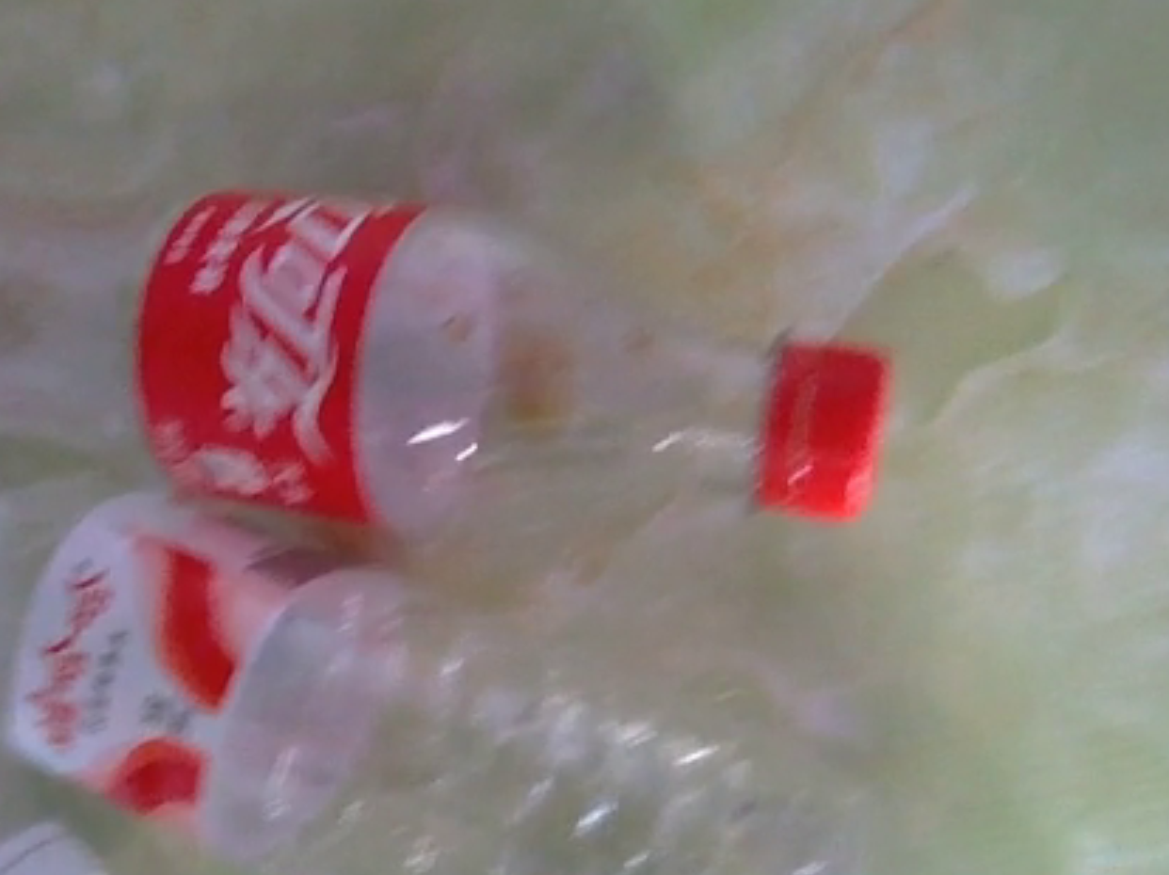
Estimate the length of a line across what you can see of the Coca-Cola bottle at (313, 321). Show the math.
Real span ≈ 5.6 cm
Edge pixels: (271, 504), (341, 202)
Span in the image = √((341 - 271)² + (504 - 202)²) = 310 px
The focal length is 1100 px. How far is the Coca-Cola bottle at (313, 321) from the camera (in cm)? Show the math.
Depth = focal length × real span / span in the image = 1100 × 5.6 / 310 = 19.9 cm
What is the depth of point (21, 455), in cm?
28.4
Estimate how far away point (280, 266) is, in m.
0.19
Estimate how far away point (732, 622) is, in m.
0.23
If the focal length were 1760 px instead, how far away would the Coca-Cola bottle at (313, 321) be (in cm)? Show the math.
Depth = focal length × real span / span in the image = 1760 × 5.6 / 310 = 31.8 cm
